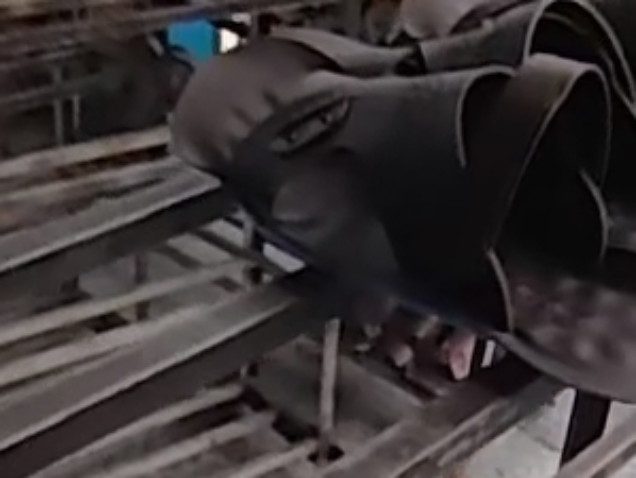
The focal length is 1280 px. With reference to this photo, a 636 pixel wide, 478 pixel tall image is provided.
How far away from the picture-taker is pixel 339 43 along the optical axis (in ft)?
2.246

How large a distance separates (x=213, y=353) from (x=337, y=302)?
6.6cm

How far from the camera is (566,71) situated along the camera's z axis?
0.499 m

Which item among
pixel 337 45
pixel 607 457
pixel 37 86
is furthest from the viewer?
pixel 37 86

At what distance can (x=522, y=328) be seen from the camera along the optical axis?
0.520 meters

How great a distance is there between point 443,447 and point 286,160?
0.171 metres

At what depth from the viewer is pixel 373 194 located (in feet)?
1.779

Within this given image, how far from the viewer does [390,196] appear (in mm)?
535

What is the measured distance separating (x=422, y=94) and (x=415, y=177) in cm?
3.7

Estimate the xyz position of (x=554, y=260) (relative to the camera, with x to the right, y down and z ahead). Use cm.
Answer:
(10.3, 0.9, 55.4)

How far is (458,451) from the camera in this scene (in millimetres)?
471

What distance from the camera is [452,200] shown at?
509mm

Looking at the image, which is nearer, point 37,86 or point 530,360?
point 530,360

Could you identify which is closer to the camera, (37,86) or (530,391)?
(530,391)

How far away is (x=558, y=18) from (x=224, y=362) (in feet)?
0.742

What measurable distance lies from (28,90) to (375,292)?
170.2 cm

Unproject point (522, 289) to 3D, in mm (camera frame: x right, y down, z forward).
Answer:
(87, 22, 541)

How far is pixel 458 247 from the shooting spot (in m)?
0.506

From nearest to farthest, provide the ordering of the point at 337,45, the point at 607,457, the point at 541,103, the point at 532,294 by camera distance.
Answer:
the point at 541,103 → the point at 532,294 → the point at 337,45 → the point at 607,457

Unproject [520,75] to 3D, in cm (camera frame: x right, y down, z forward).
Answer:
(7.9, -6.4, 49.8)

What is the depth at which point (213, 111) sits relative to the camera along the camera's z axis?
0.629 m

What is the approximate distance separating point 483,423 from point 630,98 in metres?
0.214

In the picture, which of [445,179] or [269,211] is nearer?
[445,179]
